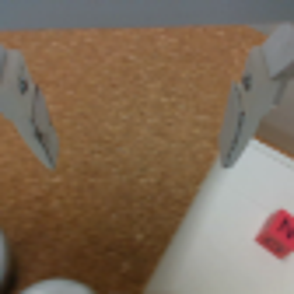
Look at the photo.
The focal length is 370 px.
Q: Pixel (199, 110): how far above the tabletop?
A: 0.0 cm
